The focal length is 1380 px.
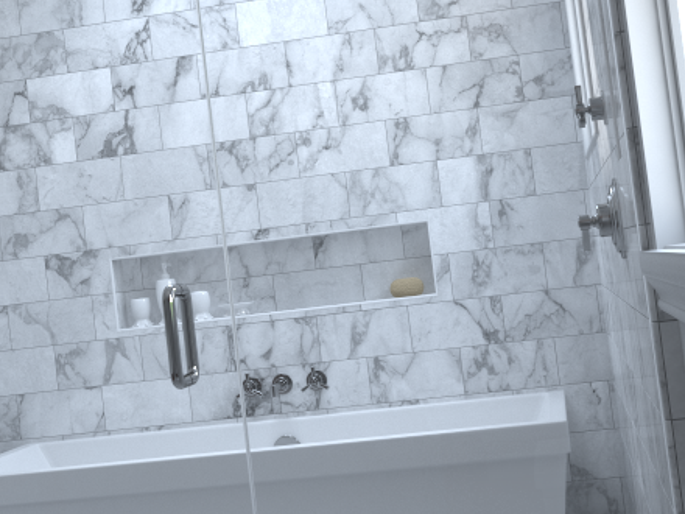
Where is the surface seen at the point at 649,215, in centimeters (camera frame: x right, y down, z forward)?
(50, -7, 225)

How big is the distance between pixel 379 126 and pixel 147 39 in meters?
1.30

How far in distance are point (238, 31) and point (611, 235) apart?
2.61 m

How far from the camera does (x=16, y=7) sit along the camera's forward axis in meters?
7.23

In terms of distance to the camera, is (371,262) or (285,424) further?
(371,262)

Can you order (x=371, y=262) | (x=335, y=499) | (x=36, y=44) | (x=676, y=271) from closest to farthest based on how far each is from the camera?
(x=676, y=271), (x=335, y=499), (x=371, y=262), (x=36, y=44)

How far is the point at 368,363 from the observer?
6.37 metres

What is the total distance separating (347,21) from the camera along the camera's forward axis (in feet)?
23.3

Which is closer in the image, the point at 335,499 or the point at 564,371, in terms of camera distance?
the point at 335,499

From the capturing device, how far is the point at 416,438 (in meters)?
5.53

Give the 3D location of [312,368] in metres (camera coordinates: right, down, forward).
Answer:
(-0.14, 0.50, 6.29)

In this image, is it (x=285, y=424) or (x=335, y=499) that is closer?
(x=335, y=499)

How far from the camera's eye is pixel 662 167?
7.18ft

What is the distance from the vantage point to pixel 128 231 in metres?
6.63

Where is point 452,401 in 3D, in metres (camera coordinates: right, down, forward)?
(0.50, 0.66, 6.35)

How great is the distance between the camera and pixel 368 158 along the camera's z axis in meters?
6.77

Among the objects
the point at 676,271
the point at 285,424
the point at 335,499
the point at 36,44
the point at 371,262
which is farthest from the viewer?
the point at 36,44

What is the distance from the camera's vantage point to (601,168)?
5.84m

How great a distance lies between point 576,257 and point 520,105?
2.78 ft

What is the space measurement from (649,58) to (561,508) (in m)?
3.68

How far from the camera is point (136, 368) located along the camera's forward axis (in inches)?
251

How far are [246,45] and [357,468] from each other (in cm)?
253

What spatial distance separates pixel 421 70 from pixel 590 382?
177 cm
